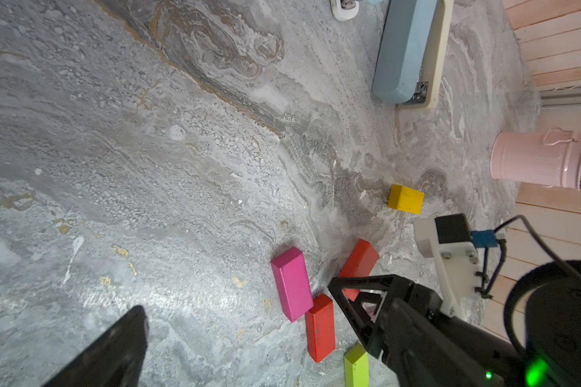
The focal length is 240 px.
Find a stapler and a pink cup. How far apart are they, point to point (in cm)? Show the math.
Stapler: at (412, 34), depth ~ 23.3 cm
Pink cup: at (528, 159), depth ~ 42.8 cm
Gap in the image plane ~ 33.5 cm
Depth gap = 42.8 - 23.3 = 19.5 cm
Straight-line distance = sqrt(gap in the image plane**2 + depth gap**2) = sqrt(33.5**2 + 19.5**2) = 38.8 cm
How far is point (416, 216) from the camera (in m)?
0.35
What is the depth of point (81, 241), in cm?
14.6
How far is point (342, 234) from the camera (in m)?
0.27
